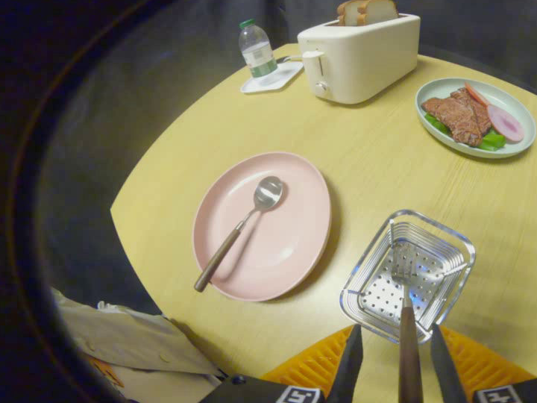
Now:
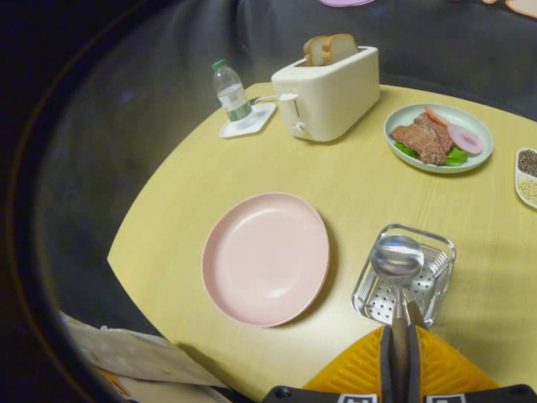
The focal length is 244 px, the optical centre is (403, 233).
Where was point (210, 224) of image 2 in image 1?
[213, 182]
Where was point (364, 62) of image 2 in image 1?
[402, 28]
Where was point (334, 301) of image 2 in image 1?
[330, 278]
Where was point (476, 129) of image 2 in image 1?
[519, 115]
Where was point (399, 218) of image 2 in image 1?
[416, 198]
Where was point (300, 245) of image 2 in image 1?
[300, 216]
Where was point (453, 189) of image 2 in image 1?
[483, 175]
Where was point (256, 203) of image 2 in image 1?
[261, 164]
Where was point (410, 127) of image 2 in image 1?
[445, 101]
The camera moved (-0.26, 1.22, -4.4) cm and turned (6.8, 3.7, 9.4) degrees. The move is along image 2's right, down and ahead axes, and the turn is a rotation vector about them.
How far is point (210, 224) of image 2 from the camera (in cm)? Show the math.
Match in image 1: (213, 182)
Lens distortion: too large to triangulate
Depth by eye ≈ 34.1 cm
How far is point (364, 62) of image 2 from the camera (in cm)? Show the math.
Match in image 1: (402, 28)
Lens distortion: too large to triangulate
Depth by eye ≈ 33.6 cm
